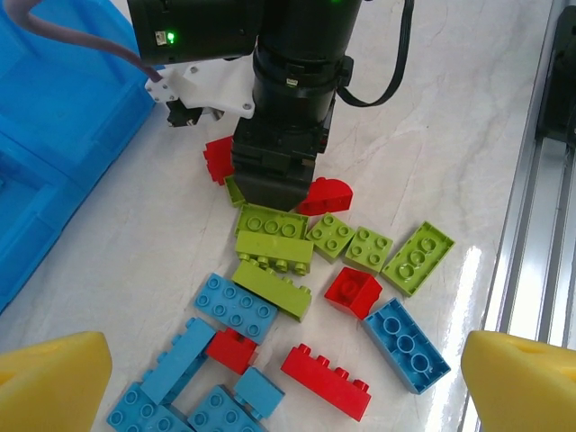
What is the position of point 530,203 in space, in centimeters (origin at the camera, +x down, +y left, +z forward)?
(-1.3, -23.3, 32.9)

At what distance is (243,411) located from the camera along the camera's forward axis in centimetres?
25.2

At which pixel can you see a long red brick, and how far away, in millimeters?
(326, 382), 247 millimeters

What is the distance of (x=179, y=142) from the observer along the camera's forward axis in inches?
14.98

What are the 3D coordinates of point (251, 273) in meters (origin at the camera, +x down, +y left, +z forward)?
(0.045, 0.025, 0.284)

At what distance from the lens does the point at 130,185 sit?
0.361 meters

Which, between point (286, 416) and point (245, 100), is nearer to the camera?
point (245, 100)

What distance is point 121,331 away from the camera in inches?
11.86

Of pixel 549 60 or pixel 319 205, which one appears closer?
pixel 319 205

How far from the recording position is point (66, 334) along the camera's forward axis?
30.3cm

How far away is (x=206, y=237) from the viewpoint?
33.3 cm

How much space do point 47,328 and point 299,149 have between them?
0.268m

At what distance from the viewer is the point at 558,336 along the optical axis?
0.281 meters

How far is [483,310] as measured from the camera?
29.1 centimetres

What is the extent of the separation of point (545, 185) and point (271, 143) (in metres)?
0.279

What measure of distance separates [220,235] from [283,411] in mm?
158

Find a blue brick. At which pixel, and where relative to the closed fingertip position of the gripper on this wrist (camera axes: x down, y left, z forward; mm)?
(236,306), offset (37, 38, 192)

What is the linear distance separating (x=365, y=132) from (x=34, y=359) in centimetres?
35.1

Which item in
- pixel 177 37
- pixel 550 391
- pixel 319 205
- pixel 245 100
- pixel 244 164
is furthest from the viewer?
pixel 319 205
